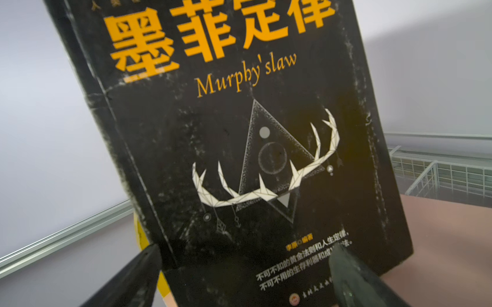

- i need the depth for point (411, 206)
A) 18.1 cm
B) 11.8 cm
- A
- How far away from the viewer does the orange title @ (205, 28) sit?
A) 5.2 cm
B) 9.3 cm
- B
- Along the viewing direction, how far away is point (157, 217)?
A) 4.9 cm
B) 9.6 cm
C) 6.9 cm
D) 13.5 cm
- B
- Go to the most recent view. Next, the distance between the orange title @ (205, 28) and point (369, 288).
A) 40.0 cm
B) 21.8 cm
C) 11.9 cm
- C
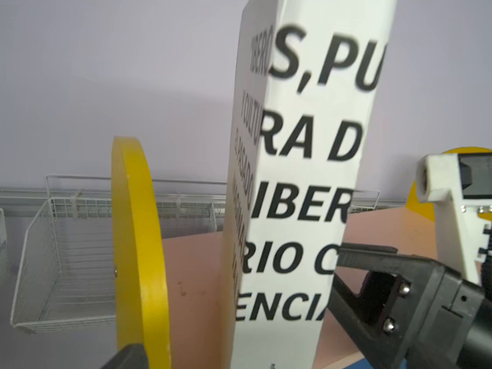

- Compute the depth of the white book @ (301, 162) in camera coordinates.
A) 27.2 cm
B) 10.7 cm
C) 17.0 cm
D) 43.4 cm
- B
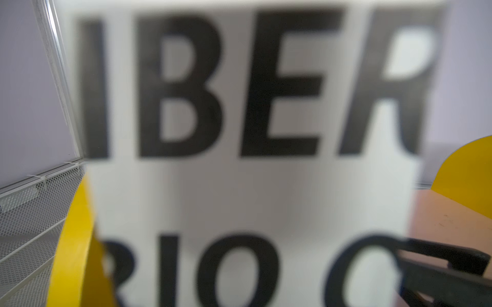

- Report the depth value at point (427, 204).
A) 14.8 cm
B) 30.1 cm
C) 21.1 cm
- B
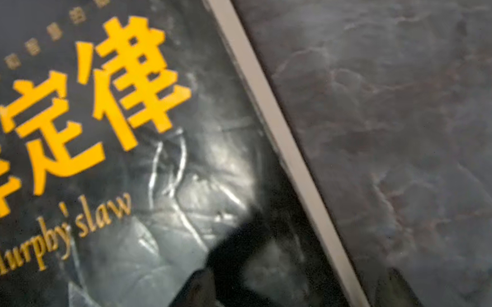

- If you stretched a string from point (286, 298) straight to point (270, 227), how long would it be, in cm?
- 1.7 cm
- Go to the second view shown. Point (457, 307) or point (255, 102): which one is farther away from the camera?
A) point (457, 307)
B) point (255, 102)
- A
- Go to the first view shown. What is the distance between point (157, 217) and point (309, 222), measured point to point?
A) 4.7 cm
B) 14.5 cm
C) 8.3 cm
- C
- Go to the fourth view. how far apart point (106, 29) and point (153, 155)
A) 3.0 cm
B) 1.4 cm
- A
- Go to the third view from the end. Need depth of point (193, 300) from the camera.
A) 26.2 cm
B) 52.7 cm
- A
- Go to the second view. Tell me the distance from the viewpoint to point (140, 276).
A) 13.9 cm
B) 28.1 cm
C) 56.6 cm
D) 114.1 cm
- A
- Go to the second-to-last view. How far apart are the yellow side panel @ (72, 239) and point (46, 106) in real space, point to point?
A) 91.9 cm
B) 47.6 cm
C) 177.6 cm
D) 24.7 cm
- B
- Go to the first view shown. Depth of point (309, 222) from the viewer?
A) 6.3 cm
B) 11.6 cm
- B
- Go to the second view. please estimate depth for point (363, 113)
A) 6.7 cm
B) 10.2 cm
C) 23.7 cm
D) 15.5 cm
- B
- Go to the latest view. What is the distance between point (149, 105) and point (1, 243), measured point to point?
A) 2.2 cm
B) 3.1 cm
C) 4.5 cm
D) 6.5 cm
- D
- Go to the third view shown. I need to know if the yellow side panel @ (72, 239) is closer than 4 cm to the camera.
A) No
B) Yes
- A
